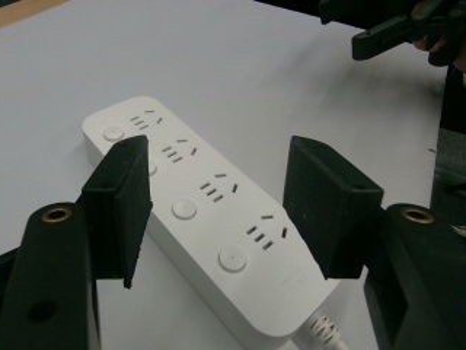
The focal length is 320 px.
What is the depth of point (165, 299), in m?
0.19
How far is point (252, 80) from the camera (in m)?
0.35
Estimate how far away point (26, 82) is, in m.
0.33
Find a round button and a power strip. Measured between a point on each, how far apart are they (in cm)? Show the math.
Round button: pixel (232, 258), depth ≈ 17.0 cm
Power strip: pixel (220, 229), depth ≈ 18.4 cm
Offset across the image ≈ 1.4 cm
Depth offset = 18.4 − 17.0 = 1.4 cm
Total distance = √(offset across the image² + depth offset²) = √(1.4² + 1.4²) = 2.0 cm
